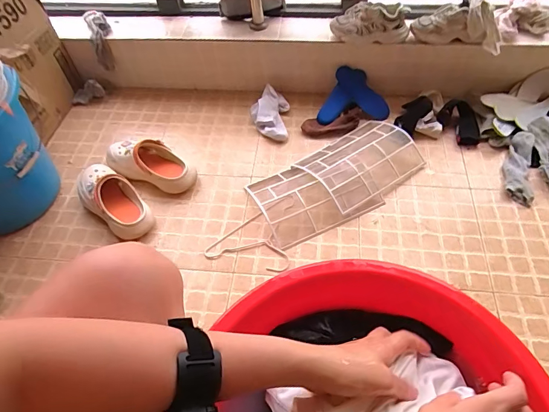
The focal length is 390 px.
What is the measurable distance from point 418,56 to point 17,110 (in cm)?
108.6

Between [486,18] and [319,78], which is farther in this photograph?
[319,78]

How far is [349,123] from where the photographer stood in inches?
47.78

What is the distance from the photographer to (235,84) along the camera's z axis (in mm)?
1340

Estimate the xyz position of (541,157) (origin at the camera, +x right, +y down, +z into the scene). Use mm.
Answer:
(740, -135, 1068)

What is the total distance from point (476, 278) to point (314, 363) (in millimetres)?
702

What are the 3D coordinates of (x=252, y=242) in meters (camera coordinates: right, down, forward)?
(-0.055, 0.094, 1.016)

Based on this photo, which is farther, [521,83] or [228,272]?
[521,83]

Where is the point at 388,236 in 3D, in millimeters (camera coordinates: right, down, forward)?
(294, 79, 1008)

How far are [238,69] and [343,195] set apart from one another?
57.7 cm

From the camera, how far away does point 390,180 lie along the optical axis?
42.63 inches

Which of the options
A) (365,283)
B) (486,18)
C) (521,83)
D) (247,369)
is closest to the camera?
(247,369)

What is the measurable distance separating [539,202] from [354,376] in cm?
92.4

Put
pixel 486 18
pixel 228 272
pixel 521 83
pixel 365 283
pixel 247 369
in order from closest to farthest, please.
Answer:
1. pixel 247 369
2. pixel 365 283
3. pixel 228 272
4. pixel 486 18
5. pixel 521 83

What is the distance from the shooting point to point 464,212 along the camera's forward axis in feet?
3.37

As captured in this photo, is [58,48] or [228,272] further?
[58,48]

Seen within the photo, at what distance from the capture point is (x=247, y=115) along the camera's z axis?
4.217ft

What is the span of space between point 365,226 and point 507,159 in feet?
1.53

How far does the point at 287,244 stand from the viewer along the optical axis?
1.01 meters

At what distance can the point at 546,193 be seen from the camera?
3.378 ft

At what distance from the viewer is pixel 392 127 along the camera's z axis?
1157 millimetres

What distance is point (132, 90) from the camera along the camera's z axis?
1.36 metres

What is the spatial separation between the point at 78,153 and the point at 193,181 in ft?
1.27
